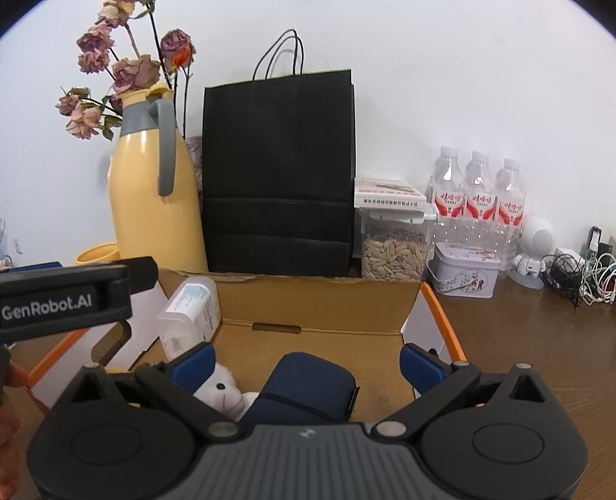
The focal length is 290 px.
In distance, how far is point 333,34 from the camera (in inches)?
15.08

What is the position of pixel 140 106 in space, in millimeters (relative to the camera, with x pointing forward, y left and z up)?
(285, 225, 230)

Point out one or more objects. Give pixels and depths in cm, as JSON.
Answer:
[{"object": "small tin", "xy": [466, 273], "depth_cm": 38.6}, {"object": "white plush toy", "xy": [225, 392], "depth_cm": 19.5}, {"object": "open cardboard box", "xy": [320, 304], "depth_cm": 31.5}, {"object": "dark blue pouch", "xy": [308, 389], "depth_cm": 20.3}, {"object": "brown wooden table", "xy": [539, 346], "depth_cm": 27.8}]

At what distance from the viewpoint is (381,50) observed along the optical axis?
1.249ft

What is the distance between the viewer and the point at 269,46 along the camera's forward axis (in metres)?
0.413

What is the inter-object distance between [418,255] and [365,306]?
0.473 ft

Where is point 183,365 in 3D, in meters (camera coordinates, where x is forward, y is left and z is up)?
(0.100, 0.048, -0.034)

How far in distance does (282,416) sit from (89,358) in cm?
19.2

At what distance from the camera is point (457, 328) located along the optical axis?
1.086 feet

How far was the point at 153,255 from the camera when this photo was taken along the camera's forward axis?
13.80 inches

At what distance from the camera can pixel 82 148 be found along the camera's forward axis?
1.923ft

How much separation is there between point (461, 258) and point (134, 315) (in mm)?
443

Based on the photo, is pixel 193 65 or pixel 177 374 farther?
pixel 193 65

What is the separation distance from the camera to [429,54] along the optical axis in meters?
0.363

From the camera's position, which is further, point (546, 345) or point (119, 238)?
point (119, 238)

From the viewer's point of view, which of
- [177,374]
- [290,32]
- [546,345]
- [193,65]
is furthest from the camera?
[193,65]

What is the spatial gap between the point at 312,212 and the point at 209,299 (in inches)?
8.33

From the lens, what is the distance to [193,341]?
259 mm
